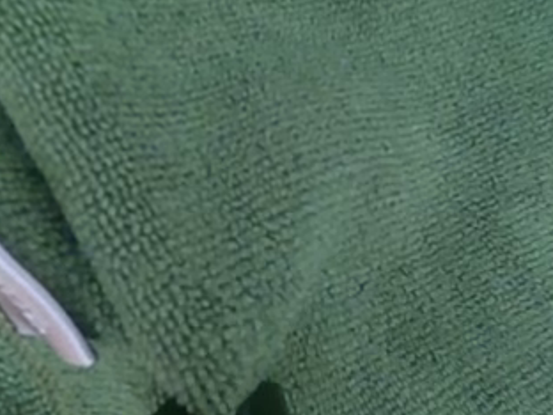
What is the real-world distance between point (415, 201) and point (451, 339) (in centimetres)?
3.2

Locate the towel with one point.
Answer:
(344,137)

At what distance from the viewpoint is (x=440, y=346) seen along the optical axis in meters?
0.150

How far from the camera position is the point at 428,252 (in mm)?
155

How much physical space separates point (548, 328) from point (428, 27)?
7.8 centimetres

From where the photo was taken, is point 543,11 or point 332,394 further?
point 543,11

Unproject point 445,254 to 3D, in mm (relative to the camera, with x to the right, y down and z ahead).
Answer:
(39, 11, 157)

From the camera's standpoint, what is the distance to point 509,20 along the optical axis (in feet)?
0.578

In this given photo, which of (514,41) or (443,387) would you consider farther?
(514,41)

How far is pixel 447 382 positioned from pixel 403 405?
0.041ft

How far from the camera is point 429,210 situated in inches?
6.20

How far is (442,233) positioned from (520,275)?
0.074 feet

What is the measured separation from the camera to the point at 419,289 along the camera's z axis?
0.152 metres

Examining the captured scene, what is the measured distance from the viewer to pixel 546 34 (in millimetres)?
179

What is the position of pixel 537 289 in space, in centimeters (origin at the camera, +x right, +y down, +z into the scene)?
(6.3, 2.0, 16.1)

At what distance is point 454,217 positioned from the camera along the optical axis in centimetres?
16.0

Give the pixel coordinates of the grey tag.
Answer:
(0, 281)

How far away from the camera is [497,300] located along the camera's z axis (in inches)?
6.21
